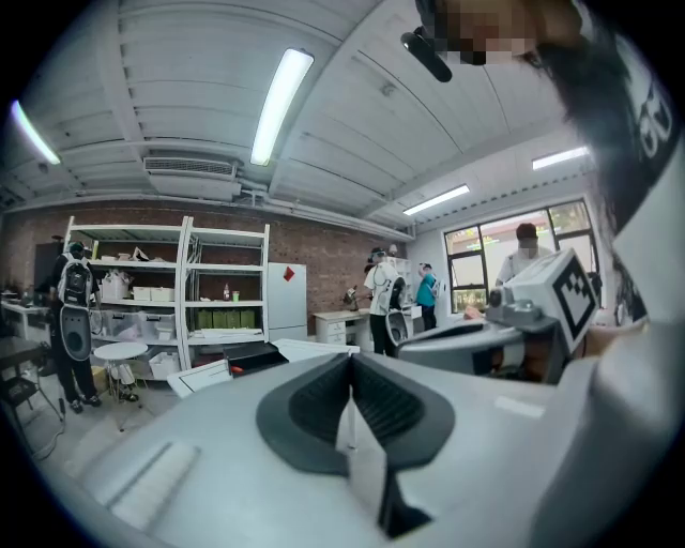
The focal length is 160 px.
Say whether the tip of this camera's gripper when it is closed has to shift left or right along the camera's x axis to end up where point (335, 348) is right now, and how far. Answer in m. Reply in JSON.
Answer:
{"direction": "left", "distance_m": 0.081}

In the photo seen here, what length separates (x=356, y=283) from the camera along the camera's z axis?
3631 millimetres

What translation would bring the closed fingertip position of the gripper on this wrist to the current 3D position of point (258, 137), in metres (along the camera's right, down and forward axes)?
(-0.842, -1.351, 1.032)

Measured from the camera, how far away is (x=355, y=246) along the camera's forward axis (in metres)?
3.713

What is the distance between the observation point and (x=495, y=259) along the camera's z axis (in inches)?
122.44

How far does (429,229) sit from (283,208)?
3.831m

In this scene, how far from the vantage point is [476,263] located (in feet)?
11.459

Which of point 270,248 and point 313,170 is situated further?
point 270,248

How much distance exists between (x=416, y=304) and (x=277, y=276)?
319.3 centimetres

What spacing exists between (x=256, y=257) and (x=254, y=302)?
0.997 meters

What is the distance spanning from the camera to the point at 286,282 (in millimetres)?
2107

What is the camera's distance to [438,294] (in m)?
3.480

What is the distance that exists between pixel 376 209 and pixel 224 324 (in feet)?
10.923

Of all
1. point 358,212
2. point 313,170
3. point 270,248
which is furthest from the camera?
point 358,212

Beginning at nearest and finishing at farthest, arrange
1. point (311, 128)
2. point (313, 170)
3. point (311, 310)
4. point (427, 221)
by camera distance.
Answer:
1. point (311, 128)
2. point (313, 170)
3. point (311, 310)
4. point (427, 221)

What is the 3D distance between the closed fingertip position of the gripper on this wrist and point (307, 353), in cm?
93.0

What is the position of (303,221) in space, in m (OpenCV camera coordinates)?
(-0.850, -1.052, 3.026)

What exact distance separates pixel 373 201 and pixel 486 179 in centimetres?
228.9

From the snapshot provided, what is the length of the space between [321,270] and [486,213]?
4218mm

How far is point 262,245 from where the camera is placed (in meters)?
2.308

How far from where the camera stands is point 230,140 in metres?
1.397

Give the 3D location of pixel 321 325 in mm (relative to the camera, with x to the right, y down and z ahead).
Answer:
(-425, 873, 2642)

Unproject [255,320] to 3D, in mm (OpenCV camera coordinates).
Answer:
(-1352, 683, 2156)

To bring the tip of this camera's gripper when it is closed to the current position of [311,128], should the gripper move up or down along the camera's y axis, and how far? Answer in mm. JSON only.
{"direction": "up", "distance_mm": 1742}

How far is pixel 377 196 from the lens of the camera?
2722 mm

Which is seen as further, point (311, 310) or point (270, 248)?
point (311, 310)
